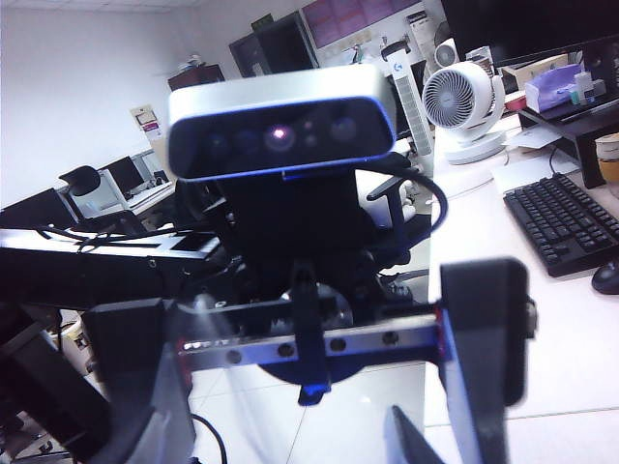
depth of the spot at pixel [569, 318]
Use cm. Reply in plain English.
Seen from the camera, the spot at pixel [569, 318] lies at a depth of 63.2 centimeters.

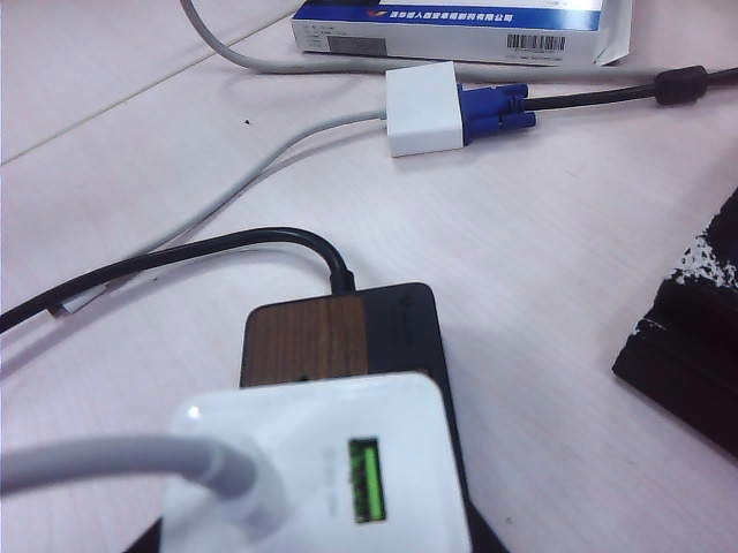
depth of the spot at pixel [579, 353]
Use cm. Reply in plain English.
Seen from the camera, the spot at pixel [579, 353] lies at a depth of 19.9 centimeters.

